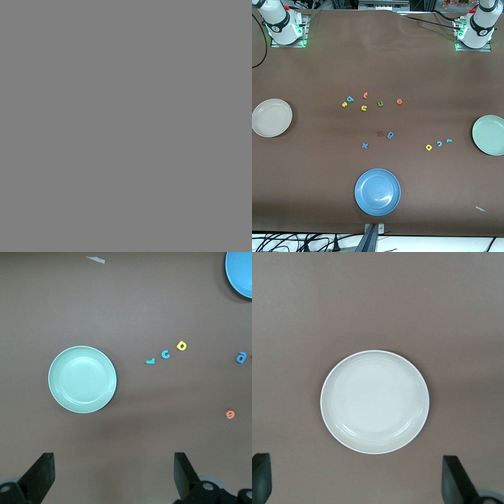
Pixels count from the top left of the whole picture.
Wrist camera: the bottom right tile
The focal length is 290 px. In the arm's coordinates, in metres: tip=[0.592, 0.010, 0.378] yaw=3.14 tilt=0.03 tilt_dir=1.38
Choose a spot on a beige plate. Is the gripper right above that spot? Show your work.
Beige plate: pixel (375, 401)
Spot straight below the gripper: (371, 358)
Gap right in the image ≈ 0.006 m
Gap up in the image ≈ -0.082 m
Image right, in the arm's axes = (cos(yaw), sin(yaw)) = (cos(3.14), sin(3.14)) = (-1.000, 0.002)
Image up, in the arm's axes = (-sin(yaw), cos(yaw)) = (-0.002, -1.000)
Move = gap right × image right + gap up × image up = 0.006 × (-1.000, 0.002) + (-0.082) × (-0.002, -1.000) = (-0.006, 0.082) m
Target = tip + move = (0.592, 0.010) + (-0.006, 0.082) = (0.586, 0.092) m
Distance to move = √((-0.006)² + 0.082²) = 0.082 m
Lined up (within 0.02 m)? 0.082 ≥ 0.02, so no
